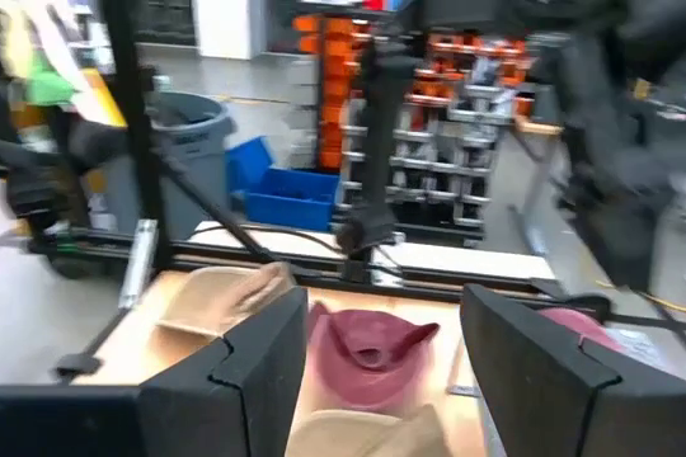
Distance the end effector must still advance to draw level with the tan hat at [337, 433]? I need it in cm.

25.8

How far should the hand move laterally to line up with the tan hat at [337, 433]? I need it in cm.

left 1.8

How far vertically does the tan hat at [337, 433] sit from the gripper's forward line, in the gripper's own frame? I need it in cm.

down 32.5

